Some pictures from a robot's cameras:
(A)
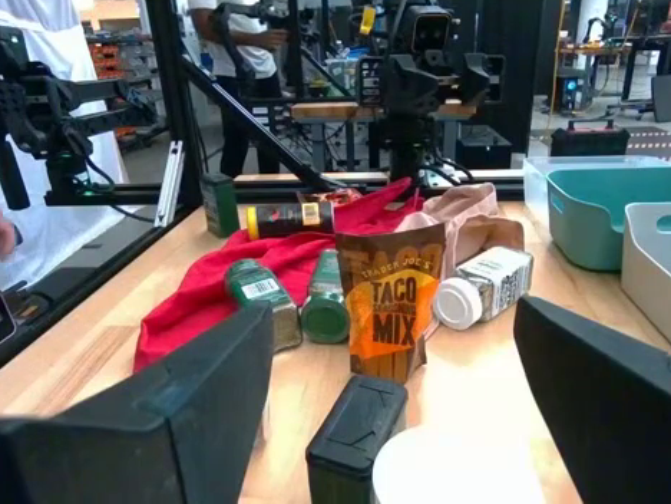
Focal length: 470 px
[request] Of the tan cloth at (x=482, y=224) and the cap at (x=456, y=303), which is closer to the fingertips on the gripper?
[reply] the cap
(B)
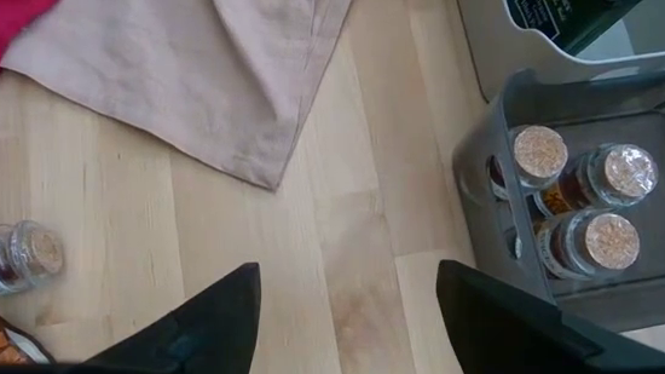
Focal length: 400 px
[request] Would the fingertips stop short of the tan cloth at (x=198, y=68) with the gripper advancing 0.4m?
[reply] no
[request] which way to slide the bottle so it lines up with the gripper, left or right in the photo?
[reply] right
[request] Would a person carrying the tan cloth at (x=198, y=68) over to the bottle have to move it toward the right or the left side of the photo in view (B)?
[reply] left
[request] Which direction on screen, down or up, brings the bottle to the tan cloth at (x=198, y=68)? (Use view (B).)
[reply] up
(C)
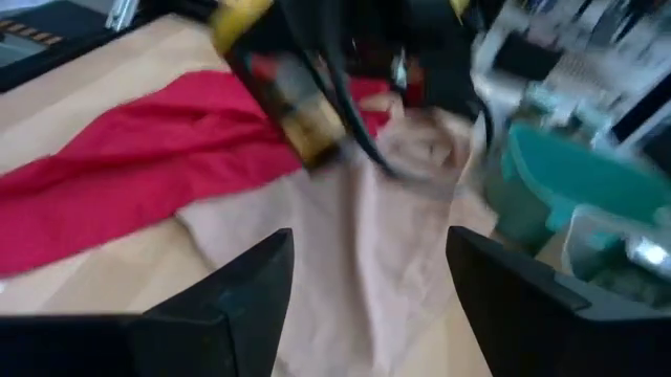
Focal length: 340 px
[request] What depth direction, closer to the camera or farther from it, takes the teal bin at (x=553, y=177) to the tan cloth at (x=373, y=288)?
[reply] closer
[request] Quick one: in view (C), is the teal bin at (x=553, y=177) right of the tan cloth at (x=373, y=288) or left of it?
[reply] right
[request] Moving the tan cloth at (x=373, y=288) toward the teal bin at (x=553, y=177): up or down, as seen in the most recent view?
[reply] up
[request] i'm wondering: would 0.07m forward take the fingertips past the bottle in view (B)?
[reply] no
